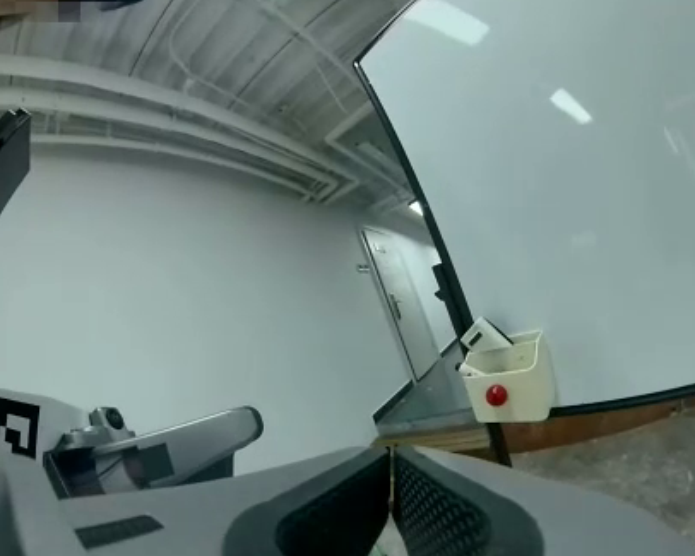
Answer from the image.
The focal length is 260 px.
how far is the cream holder at <507, 377> from the point at <572, 161> in real life
[centimetres]
about 33.0 cm
Tell me if the point at <358, 262> is beyond 200 cm from the camera.
yes
